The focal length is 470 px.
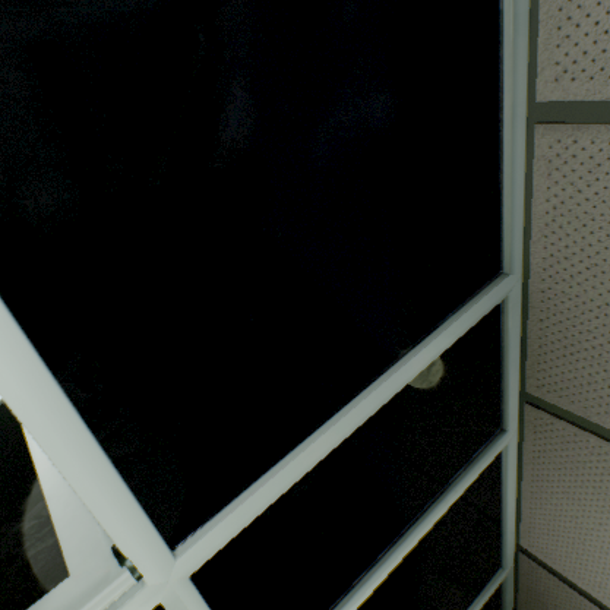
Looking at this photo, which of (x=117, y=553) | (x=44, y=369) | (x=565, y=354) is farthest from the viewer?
(x=565, y=354)

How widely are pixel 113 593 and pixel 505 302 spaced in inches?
51.5

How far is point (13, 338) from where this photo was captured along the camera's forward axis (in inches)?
23.3

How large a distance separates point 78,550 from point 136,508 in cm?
20

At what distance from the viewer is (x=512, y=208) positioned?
136 cm

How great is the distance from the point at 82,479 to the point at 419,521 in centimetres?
125

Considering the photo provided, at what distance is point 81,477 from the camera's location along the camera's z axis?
73 centimetres

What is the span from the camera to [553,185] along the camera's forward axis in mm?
1288

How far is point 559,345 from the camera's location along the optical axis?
1.55 m

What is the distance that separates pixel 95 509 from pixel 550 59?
4.39ft

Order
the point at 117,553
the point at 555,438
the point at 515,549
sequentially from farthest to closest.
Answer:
1. the point at 515,549
2. the point at 555,438
3. the point at 117,553

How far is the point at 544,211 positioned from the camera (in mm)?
1345

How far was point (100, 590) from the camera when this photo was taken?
81 centimetres

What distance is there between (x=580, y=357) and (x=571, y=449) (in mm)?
426

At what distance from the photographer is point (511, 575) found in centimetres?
253

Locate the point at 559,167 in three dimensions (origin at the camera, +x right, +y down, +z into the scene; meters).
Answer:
(0.63, -0.35, 1.25)

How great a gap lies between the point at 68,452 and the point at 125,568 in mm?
291

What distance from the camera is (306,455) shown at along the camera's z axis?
1104mm

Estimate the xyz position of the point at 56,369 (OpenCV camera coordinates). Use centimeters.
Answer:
(-38, 10, 67)

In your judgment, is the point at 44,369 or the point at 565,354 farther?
the point at 565,354

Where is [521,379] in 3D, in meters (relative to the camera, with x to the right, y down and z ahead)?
(0.75, 0.26, 1.77)

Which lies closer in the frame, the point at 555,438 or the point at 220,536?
the point at 220,536

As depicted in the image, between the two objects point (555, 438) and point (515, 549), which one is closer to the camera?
point (555, 438)
